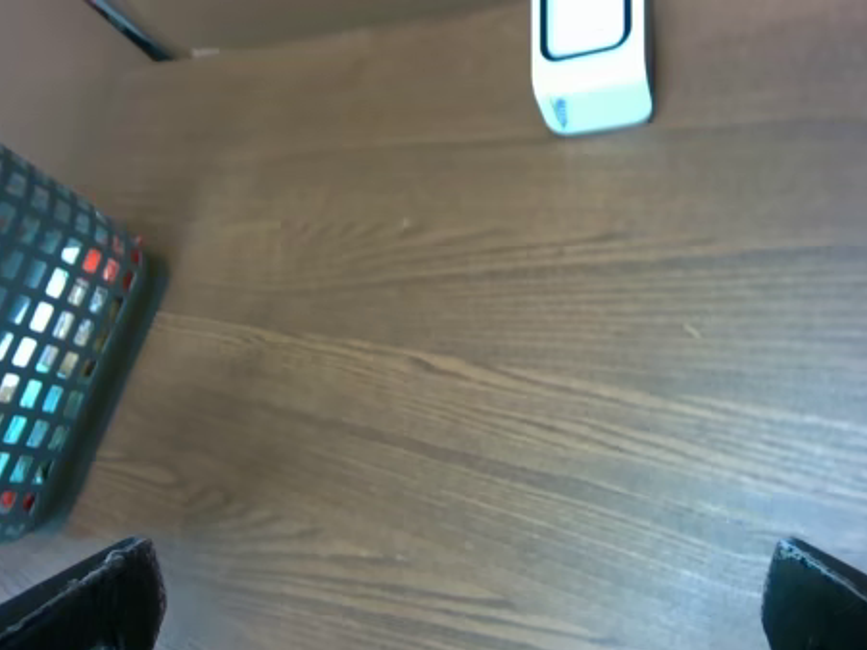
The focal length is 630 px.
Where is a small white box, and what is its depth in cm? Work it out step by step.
Position in the image: (591, 39)
Edges: (534, 69), (647, 62)
Apparent size = sqrt((647 - 534)**2 + (69 - 62)**2) = 113 px
Actual size ~ 8.8 cm
Depth = focal length * actual size / apparent size = 630 * 8.8 / 113 = 49.1 cm
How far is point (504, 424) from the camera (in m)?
0.477
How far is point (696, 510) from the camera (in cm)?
39.8
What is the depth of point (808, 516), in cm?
36.9
